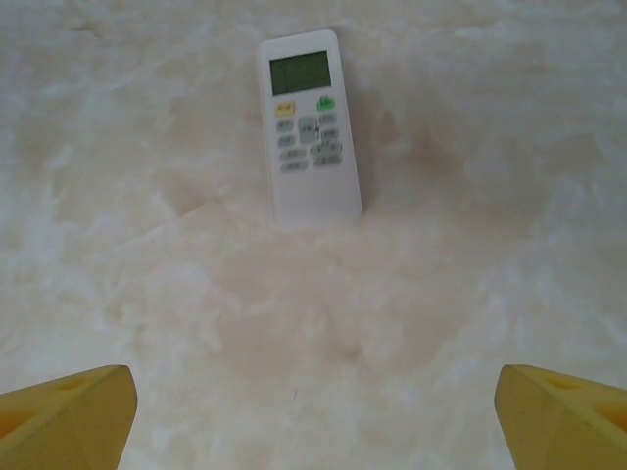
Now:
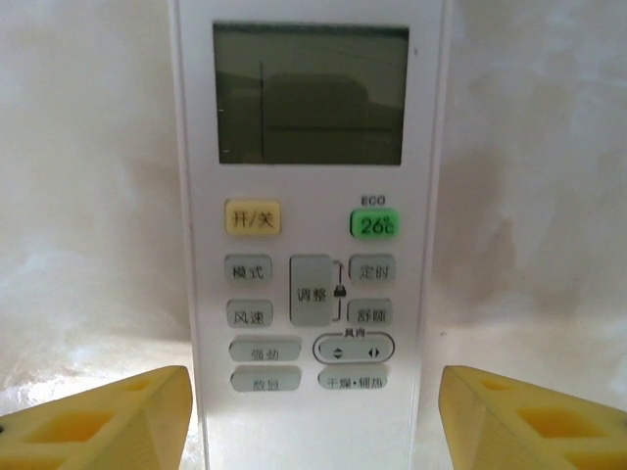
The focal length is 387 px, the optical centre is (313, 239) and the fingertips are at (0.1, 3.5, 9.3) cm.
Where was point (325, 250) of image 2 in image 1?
[310, 114]
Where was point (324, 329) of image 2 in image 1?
[313, 143]
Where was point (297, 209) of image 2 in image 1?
[299, 103]
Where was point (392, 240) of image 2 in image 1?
[333, 107]
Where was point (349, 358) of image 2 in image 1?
[323, 151]
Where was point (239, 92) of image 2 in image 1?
[278, 75]
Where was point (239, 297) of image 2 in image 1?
[282, 135]
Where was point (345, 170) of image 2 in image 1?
[314, 90]
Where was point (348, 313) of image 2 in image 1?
[321, 136]
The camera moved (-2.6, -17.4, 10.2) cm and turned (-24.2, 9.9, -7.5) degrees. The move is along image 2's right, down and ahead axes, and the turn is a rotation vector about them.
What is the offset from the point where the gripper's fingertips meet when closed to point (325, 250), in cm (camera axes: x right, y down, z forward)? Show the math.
Same point in image 1: (310, 114)
Lens distortion: small
Corrected for the turn = (310, 114) rotated by (24.2, -9.9, 7.5) degrees = (265, -119)
Shift in y = -119 - 250 = -369 px
Pixels from centre = -119 - 239 = -358 px
Depth = (focal length * move down - pixels from centre * move ahead) / shift = (387 * (-17.4) - (-358) * 10.2) / (-369) = (-6733.8 - (-3651.6)) / (-369) = -3082.2 / (-369) = 8.4 cm
Right of the camera = (x - centre x) * depth / focal length = (325 - 313) * 8.4 / 387 = 0.3 cm
Down from the camera = (y - centre y) * depth / focal length = (250 - 239) * 8.4 / 387 = 0.2 cm
Offset = (right, down, depth) - fingertips = (0.3, 0.2, 8.4) - (0.1, 3.5, 9.3) = (0.2, -3.3, -0.9) cm
Between the fingers? no
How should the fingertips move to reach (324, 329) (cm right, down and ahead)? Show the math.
Same point in image 1: (313, 143)
Lens distortion: small
Corrected for the turn = (313, 143) rotated by (24.2, -9.9, 7.5) degrees = (265, -72)
Shift in y = -72 - 329 = -401 px
Pixels from centre = -72 - 239 = -311 px
Depth = (focal length * move down - pixels from centre * move ahead) / shift = (387 * (-17.4) - (-311) * 10.2) / (-401) = (-6733.8 - (-3172.2)) / (-401) = -3561.6 / (-401) = 8.9 cm
Right of the camera = (x - centre x) * depth / focal length = (324 - 313) * 8.9 / 387 = 0.3 cm
Down from the camera = (y - centre y) * depth / focal length = (329 - 239) * 8.9 / 387 = 2.1 cm
Offset = (right, down, depth) - fingertips = (0.3, 2.1, 8.9) - (0.1, 3.5, 9.3) = (0.2, -1.4, -0.4) cm
Between the fingers? maybe
